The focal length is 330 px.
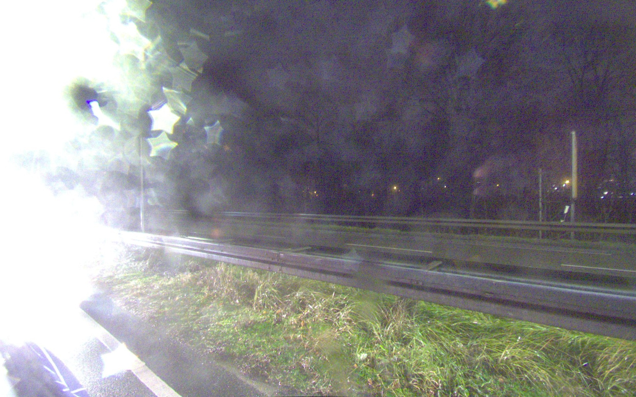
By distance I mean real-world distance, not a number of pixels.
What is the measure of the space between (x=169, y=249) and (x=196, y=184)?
29.7m

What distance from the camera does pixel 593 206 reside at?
12.9 m

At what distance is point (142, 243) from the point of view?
7.41 meters

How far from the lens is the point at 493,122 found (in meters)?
18.8

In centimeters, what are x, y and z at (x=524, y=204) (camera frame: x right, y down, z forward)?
(961, 32, 1503)

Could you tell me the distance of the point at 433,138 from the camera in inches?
1030

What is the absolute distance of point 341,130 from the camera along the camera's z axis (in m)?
36.5

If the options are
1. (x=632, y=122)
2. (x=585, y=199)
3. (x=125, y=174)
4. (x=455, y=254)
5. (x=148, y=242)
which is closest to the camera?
(x=148, y=242)

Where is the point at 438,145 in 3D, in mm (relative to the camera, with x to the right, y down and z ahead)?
(10370, -4147, 27289)

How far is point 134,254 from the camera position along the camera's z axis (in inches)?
315

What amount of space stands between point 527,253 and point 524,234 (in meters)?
3.81

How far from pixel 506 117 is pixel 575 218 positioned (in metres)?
12.7

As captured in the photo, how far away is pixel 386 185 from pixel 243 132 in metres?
30.4

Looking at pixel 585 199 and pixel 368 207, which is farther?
pixel 368 207

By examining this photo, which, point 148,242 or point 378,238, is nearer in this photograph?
point 148,242

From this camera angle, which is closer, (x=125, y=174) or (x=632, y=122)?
(x=632, y=122)

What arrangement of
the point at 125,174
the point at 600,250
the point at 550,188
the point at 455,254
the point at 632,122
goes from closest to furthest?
the point at 455,254 → the point at 600,250 → the point at 550,188 → the point at 632,122 → the point at 125,174

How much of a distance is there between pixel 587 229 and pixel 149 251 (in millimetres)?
12995

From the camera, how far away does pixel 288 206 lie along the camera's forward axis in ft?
95.5

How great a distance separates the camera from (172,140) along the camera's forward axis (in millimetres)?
72980

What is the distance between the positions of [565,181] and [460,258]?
6.32 meters

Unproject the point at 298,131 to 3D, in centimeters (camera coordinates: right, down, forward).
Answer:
(-214, -938, 4840)

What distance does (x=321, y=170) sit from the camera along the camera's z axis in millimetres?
49372
